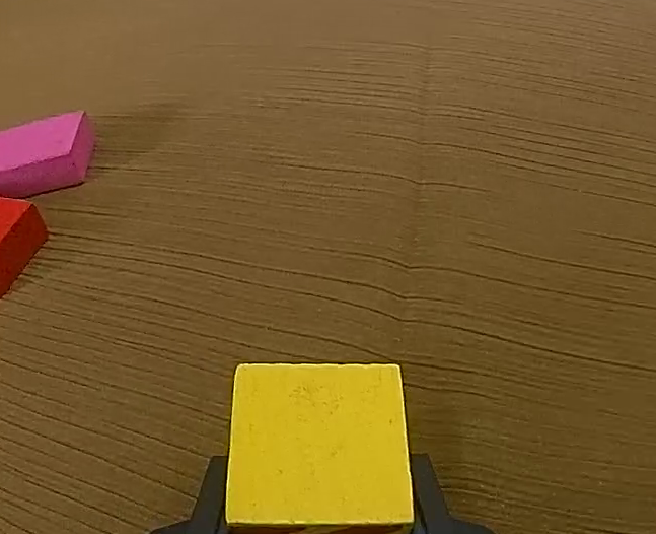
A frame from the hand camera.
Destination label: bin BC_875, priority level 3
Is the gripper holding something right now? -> Yes, it has something between its fingers.
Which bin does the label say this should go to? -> The label says it should go to bin BC_875.
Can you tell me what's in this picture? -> A dark gripper holds a yellow block above a brown, lined surface, with a pink block and a red block partly in view at the left.
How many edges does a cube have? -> Twelve edges
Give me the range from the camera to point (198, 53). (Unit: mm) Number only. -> 279
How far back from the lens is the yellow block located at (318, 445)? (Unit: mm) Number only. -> 103
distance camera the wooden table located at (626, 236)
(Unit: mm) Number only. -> 202
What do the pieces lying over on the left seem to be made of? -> They look like they're made of painted wood.
